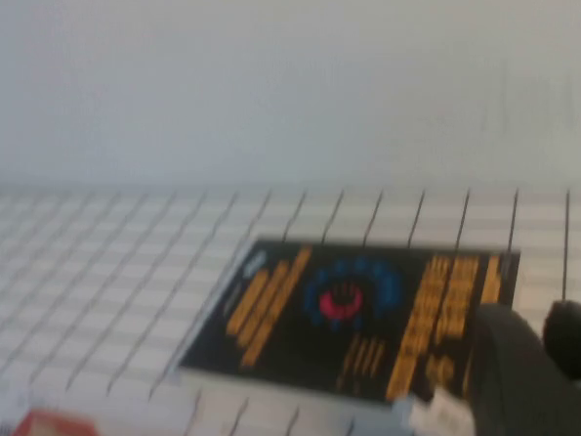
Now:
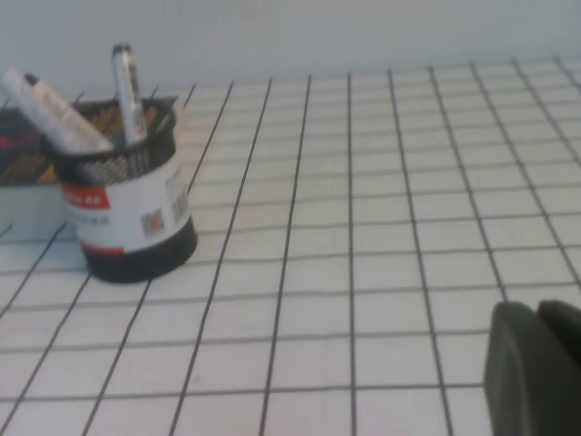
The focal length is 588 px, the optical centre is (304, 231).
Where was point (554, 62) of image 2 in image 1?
out of view
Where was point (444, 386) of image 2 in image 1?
out of view
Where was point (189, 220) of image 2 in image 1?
out of view
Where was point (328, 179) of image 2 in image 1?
out of view
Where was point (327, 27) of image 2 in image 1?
out of view
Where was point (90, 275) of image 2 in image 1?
out of view
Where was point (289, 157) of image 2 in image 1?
out of view
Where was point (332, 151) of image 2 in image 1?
out of view
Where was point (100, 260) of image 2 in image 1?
out of view
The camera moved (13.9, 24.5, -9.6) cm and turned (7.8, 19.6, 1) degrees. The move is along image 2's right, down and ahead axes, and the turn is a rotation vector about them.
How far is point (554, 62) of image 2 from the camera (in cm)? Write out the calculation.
Same point in image 1: out of view, so can't triangulate
Depth by eye ≈ 67.9 cm
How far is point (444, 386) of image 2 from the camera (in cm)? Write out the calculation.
Same point in image 1: out of view, so can't triangulate
Depth by eye ≈ 32.0 cm
